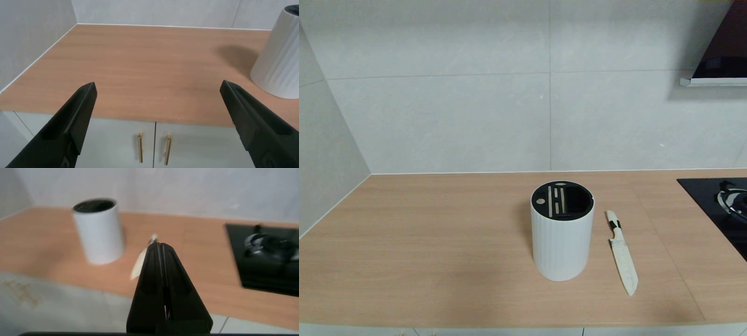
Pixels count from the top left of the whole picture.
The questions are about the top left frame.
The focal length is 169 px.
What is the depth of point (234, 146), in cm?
45.8
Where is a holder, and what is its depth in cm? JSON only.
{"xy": [285, 54], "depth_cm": 39.9}
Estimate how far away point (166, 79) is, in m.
0.483
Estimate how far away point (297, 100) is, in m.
0.422
